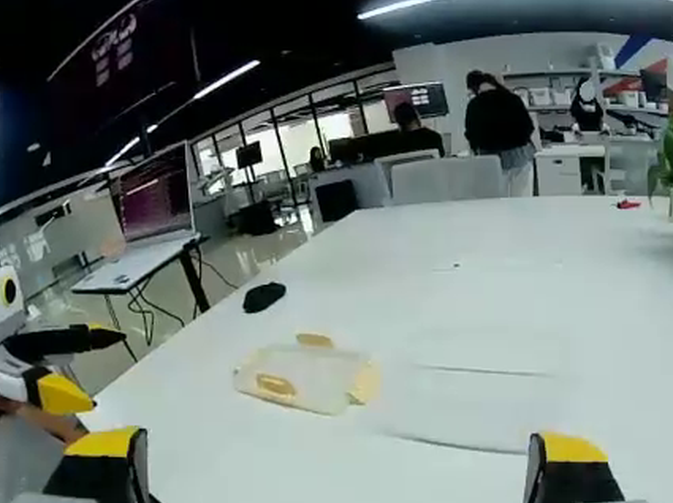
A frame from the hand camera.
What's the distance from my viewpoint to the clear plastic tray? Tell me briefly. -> 40.7 centimeters, roughly.
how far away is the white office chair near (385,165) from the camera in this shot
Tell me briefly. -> About 215.3 centimeters from the camera.
